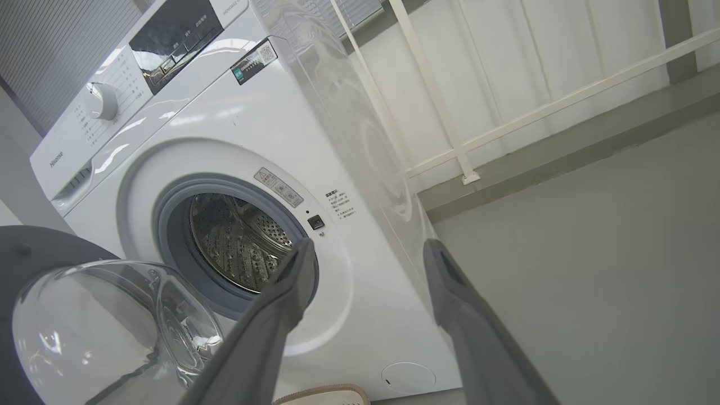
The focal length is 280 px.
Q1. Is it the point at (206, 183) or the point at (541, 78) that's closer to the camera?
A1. point at (206, 183)

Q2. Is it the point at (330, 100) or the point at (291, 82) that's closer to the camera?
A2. point at (291, 82)

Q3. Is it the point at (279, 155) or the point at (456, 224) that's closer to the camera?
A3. point at (279, 155)

